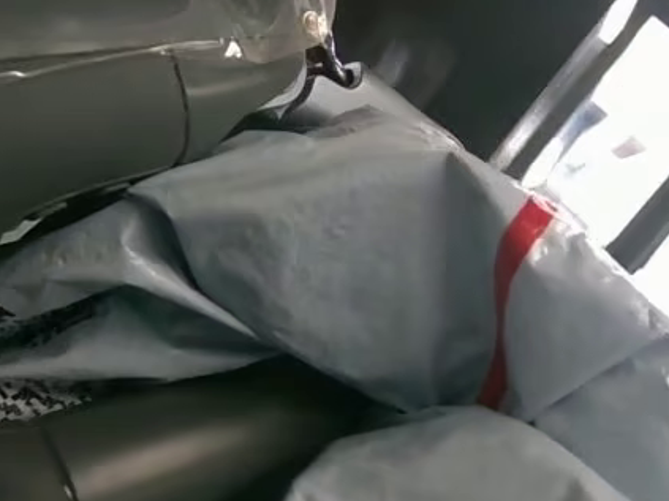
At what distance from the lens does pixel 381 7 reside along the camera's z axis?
359 millimetres

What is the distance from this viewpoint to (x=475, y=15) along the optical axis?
0.348 meters

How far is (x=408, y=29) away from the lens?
14.02 inches

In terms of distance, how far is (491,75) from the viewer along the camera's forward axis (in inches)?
13.60

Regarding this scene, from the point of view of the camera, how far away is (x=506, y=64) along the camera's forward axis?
1.127 ft

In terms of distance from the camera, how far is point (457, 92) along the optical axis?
1.146 feet
